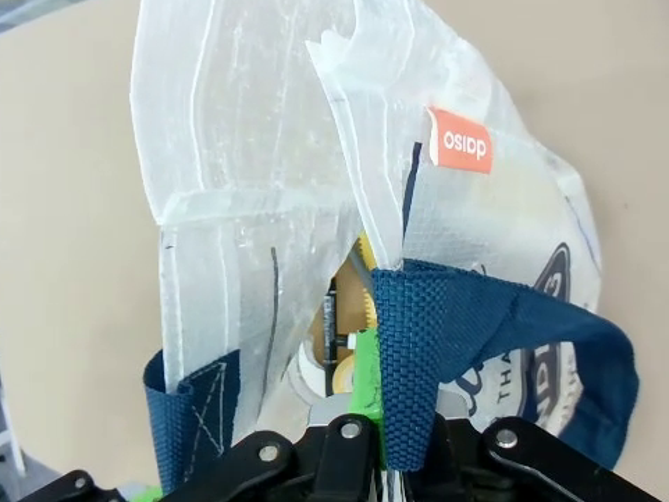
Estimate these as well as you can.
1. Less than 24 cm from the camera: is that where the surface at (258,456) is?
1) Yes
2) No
1
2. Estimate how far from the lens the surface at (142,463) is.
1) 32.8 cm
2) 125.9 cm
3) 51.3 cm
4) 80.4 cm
3
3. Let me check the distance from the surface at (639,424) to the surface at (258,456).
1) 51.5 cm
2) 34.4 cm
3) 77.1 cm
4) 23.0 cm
2
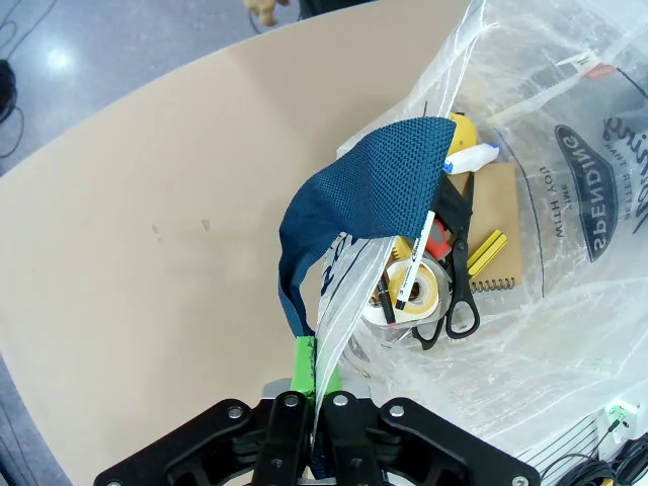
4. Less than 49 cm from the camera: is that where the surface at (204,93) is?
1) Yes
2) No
1
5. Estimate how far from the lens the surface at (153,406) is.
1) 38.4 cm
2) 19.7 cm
1
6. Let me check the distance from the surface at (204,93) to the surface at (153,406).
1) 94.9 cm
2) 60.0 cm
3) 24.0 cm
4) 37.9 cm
4
